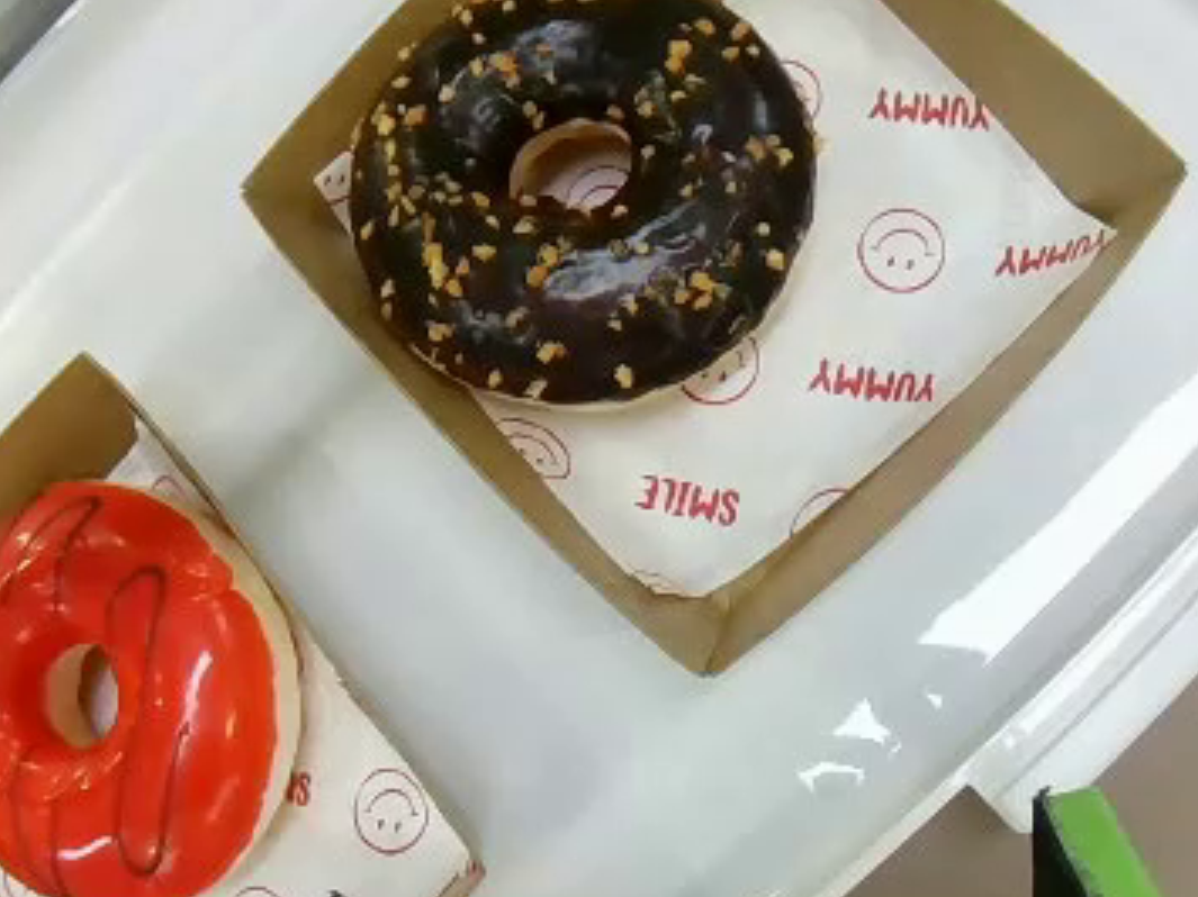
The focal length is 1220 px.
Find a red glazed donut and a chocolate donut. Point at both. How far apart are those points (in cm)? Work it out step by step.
Red glazed donut: at (123, 824), depth ~ 22.8 cm
Chocolate donut: at (551, 301), depth ~ 21.7 cm
Offset in the image plane ~ 13.4 cm
Depth offset = 22.8 - 21.7 = 1.1 cm
Distance = sqrt(offset in the image plane**2 + depth offset**2) = sqrt(13.4**2 + 1.1**2) = 13.4 cm
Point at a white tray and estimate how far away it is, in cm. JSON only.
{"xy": [669, 824], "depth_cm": 23.6}
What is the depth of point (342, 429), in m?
0.264
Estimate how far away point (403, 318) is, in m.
0.226
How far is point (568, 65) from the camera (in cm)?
22.9
